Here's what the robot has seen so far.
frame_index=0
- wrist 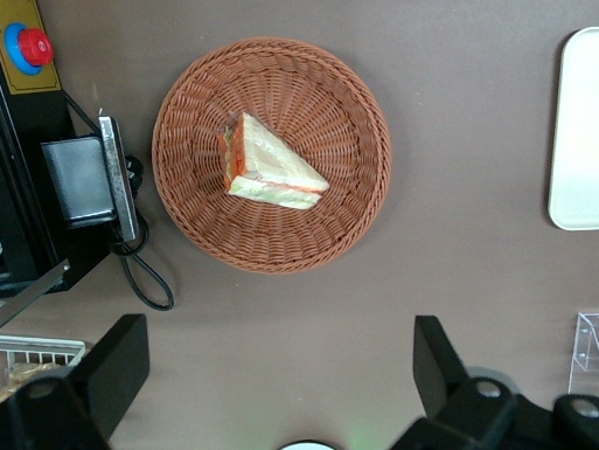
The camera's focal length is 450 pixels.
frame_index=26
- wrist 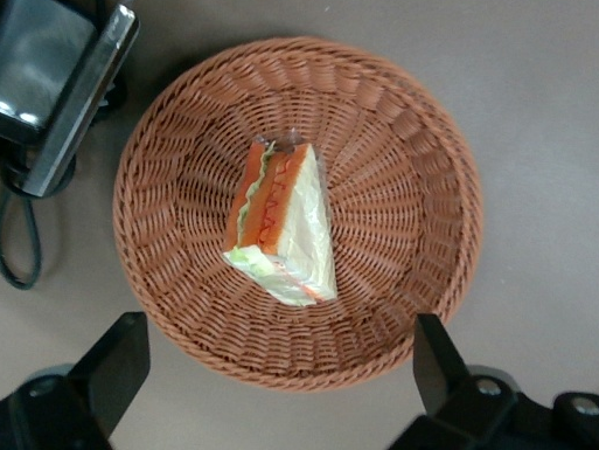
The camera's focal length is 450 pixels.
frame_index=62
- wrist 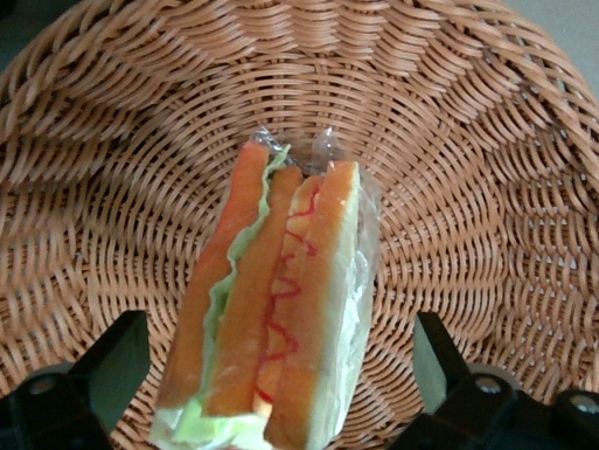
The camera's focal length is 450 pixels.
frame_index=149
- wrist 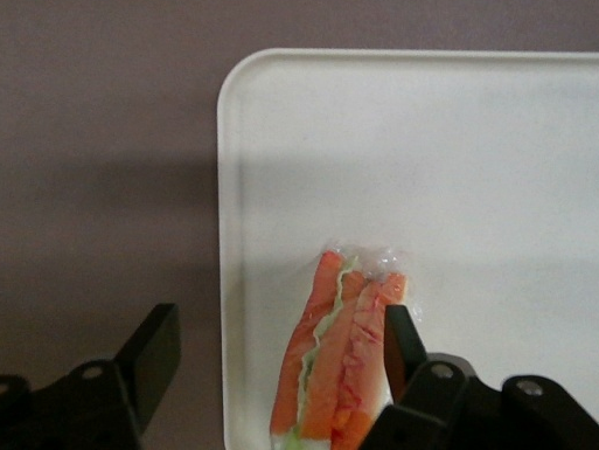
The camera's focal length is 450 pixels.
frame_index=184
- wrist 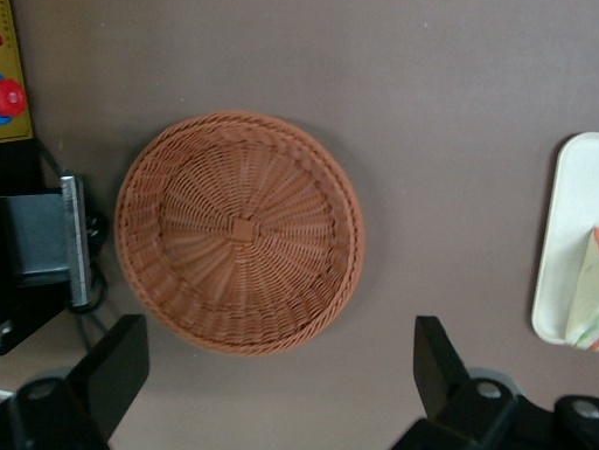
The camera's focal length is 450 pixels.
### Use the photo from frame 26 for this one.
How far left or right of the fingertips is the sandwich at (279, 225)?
left 1.2cm

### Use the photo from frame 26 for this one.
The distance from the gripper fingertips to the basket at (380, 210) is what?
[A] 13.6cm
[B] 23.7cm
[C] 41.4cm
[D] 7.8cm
B

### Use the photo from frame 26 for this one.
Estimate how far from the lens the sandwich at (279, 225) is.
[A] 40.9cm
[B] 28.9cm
B

